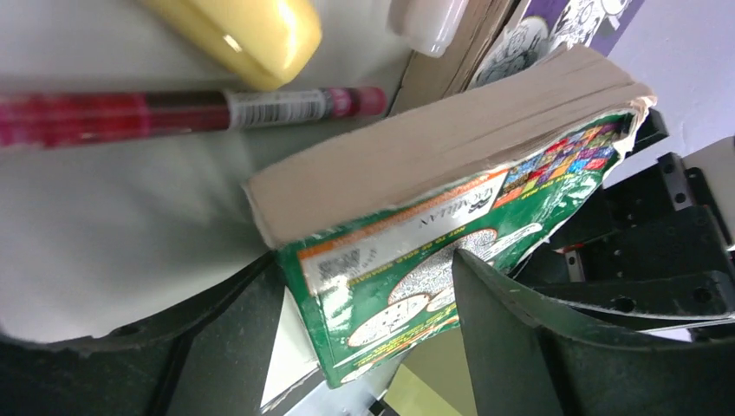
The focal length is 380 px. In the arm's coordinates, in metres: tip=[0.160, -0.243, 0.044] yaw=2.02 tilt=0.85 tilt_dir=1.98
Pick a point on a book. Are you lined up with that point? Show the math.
Book: pixel (468, 173)
Spot straight below the gripper: (368, 255)
Gap right in the picture ≈ 0.014 m
Gap up in the picture ≈ 0.053 m
Picture right, in the arm's axes = (cos(yaw), sin(yaw)) = (cos(2.02), sin(2.02)) = (-0.434, 0.901)
Picture up, in the arm's axes = (-sin(yaw), cos(yaw)) = (-0.901, -0.434)
Move = gap right · picture right + gap up · picture up = 0.014 · (-0.434, 0.901) + 0.053 · (-0.901, -0.434) = (-0.054, -0.010) m
Goal = tip + move = (0.160, -0.243) + (-0.054, -0.010) = (0.106, -0.253) m
Length of the move = √((-0.054)² + (-0.010)²) = 0.055 m
Lined up (within 0.02 m)? 0.055 ≥ 0.02, so no
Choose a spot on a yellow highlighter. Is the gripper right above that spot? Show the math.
Yellow highlighter: pixel (258, 35)
Spot straight below the gripper: (368, 255)
Gap right in the picture ≈ -0.019 m
Gap up in the picture ≈ 0.095 m
Picture right, in the arm's axes = (cos(yaw), sin(yaw)) = (cos(2.02), sin(2.02)) = (-0.434, 0.901)
Picture up, in the arm's axes = (-sin(yaw), cos(yaw)) = (-0.901, -0.434)
Move = gap right · picture right + gap up · picture up = -0.019 · (-0.434, 0.901) + 0.095 · (-0.901, -0.434) = (-0.077, -0.058) m
Goal = tip + move = (0.160, -0.243) + (-0.077, -0.058) = (0.083, -0.301) m
Length of the move = √((-0.077)² + (-0.058)²) = 0.096 m
Lined up (within 0.02 m)? 0.096 ≥ 0.02, so no
